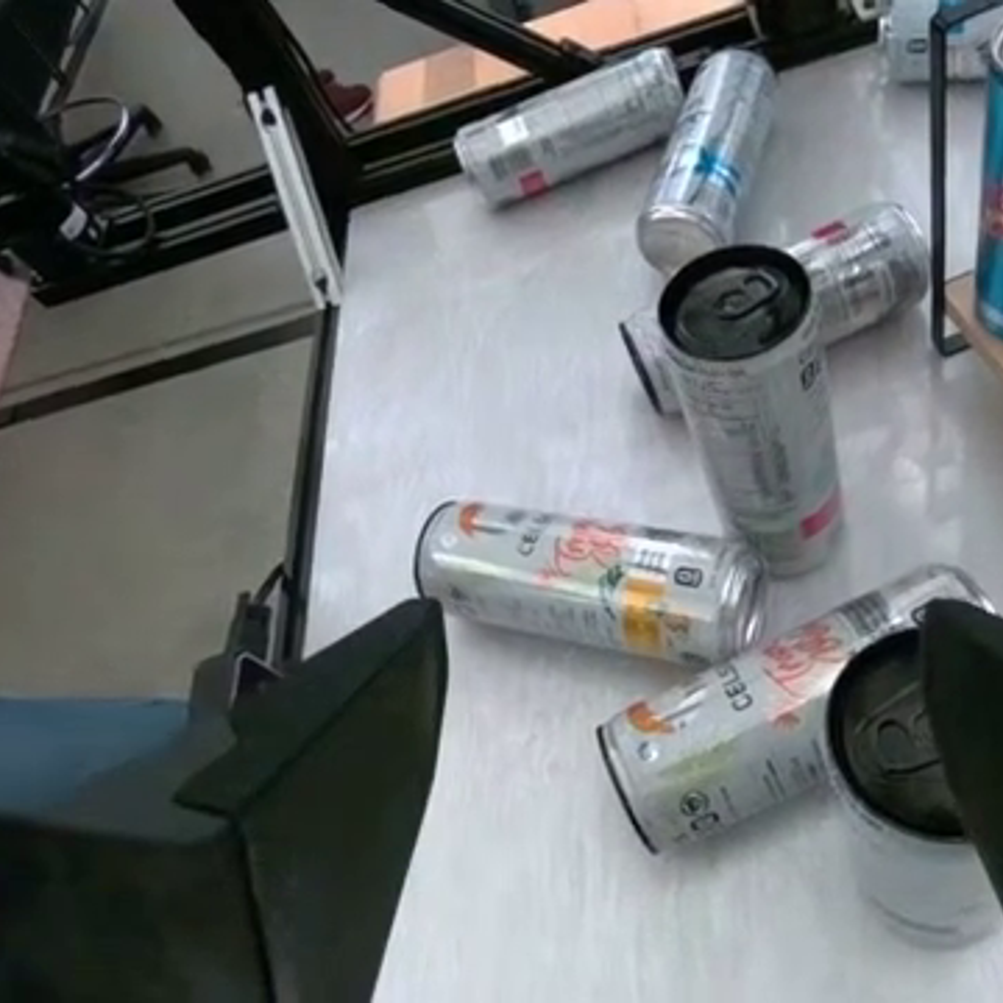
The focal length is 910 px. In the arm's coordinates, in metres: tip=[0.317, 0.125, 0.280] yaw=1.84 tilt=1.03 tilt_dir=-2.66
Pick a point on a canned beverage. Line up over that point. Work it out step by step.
Canned beverage: pixel (619, 586)
Spot straight below the gripper: (885, 995)
Gap right in the image ≈ -0.079 m
Gap up in the image ≈ 0.149 m
Image right, in the arm's axes = (cos(yaw), sin(yaw)) = (cos(1.84), sin(1.84)) = (-0.266, 0.964)
Image up, in the arm's axes = (-sin(yaw), cos(yaw)) = (-0.964, -0.266)
Move = gap right × image right + gap up × image up = -0.079 × (-0.266, 0.964) + 0.149 × (-0.964, -0.266) = (-0.123, -0.116) m
New position = tip + move = (0.317, 0.125) + (-0.123, -0.116) = (0.194, 0.009) m
Distance to move = √((-0.123)² + (-0.116)²) = 0.169 m
Lined up before moving (within 0.02 m)? 0.169 ≥ 0.02, so no
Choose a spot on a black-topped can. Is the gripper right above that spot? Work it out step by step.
Black-topped can: pixel (736, 302)
Spot straight below the gripper: (885, 995)
Gap right in the image ≈ -0.004 m
Gap up in the image ≈ 0.196 m
Image right, in the arm's axes = (cos(yaw), sin(yaw)) = (cos(1.84), sin(1.84)) = (-0.266, 0.964)
Image up, in the arm's axes = (-sin(yaw), cos(yaw)) = (-0.964, -0.266)
Move = gap right × image right + gap up × image up = -0.004 × (-0.266, 0.964) + 0.196 × (-0.964, -0.266) = (-0.188, -0.056) m
New position = tip + move = (0.317, 0.125) + (-0.188, -0.056) = (0.129, 0.069) m
Distance to move = √((-0.188)² + (-0.056)²) = 0.196 m
Lined up (within 0.02 m)? 0.196 ≥ 0.02, so no
